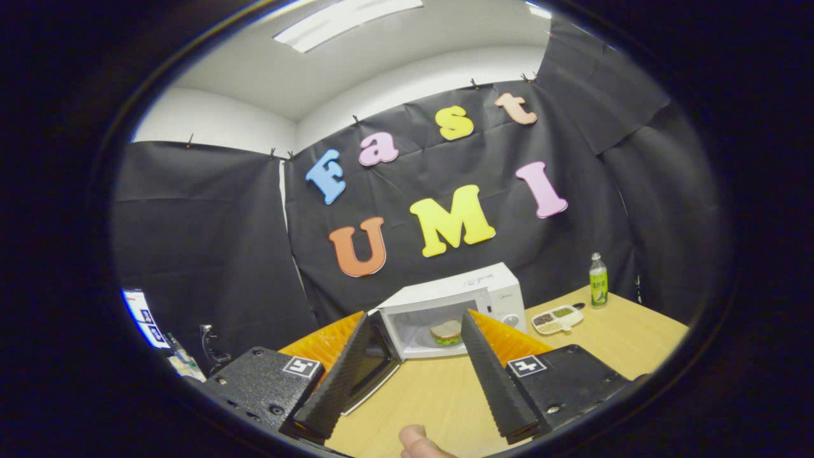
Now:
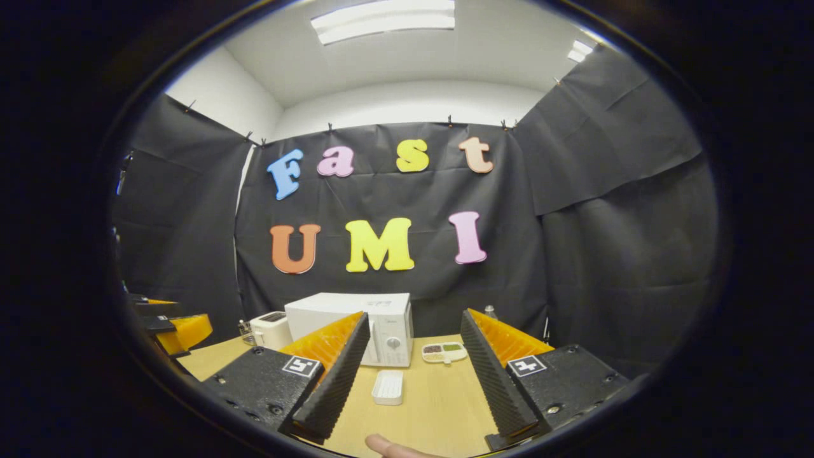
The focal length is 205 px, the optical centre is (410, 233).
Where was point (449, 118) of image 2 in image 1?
[472, 82]
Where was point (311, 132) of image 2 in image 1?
[338, 130]
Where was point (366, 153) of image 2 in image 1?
[405, 133]
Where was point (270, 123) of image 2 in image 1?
[289, 138]
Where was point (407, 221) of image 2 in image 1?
[474, 187]
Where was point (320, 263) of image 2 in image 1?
[393, 256]
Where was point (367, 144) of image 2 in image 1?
[402, 124]
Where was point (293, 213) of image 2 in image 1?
[349, 212]
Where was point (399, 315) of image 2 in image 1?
[512, 287]
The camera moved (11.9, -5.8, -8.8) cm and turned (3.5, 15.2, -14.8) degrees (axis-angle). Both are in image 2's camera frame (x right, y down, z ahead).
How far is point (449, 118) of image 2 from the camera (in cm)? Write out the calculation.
In image 1: (472, 82)
Lens distortion: too large to triangulate
Depth ~ 119.2 cm
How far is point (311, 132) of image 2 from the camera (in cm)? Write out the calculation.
In image 1: (338, 130)
Lens distortion: too large to triangulate
Depth ~ 114.9 cm
